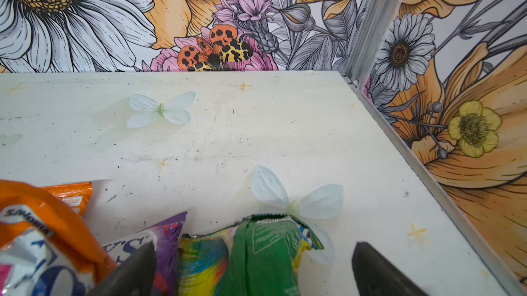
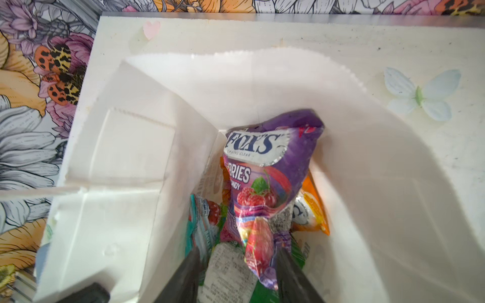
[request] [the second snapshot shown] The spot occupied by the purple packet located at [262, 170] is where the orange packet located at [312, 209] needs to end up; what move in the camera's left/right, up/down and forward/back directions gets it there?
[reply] 2.0 inches left; 1.4 inches up; 1.4 inches back
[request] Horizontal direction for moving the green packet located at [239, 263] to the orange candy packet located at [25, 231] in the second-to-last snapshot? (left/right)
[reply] left
